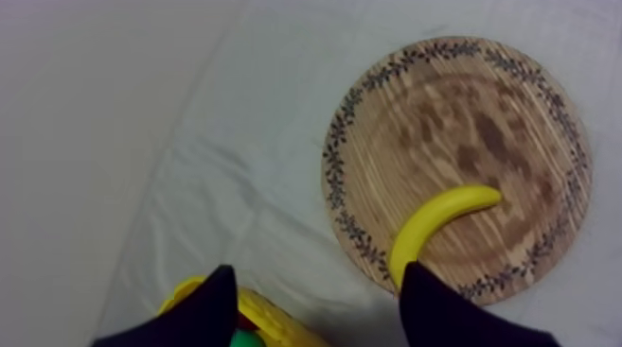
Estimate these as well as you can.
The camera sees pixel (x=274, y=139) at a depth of 21 in.
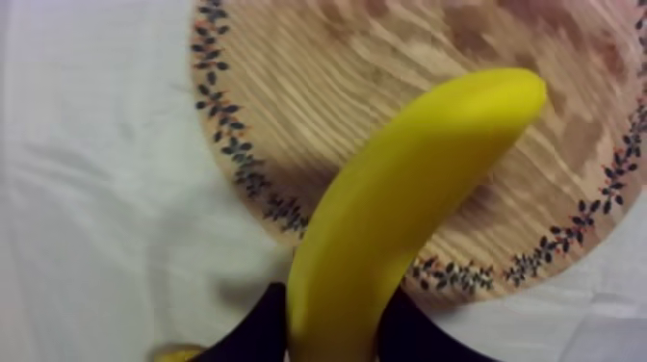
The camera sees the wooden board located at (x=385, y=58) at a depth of 9 in.
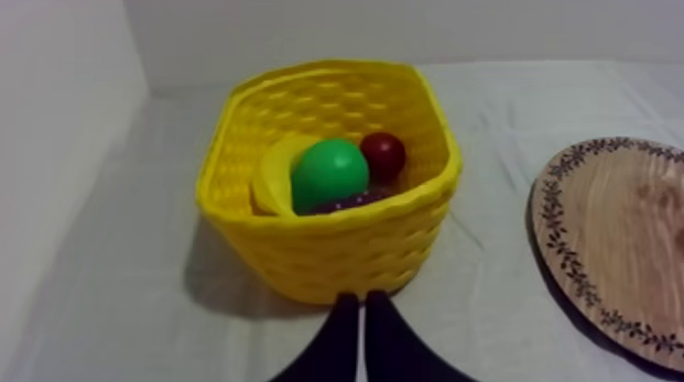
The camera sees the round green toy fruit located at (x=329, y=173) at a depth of 14 in.
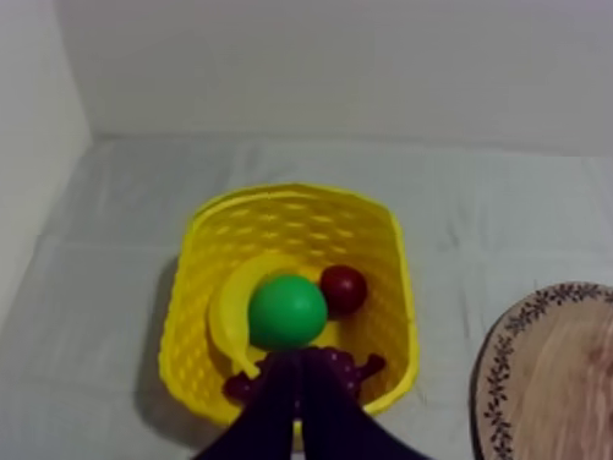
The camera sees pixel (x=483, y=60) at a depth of 23 in.
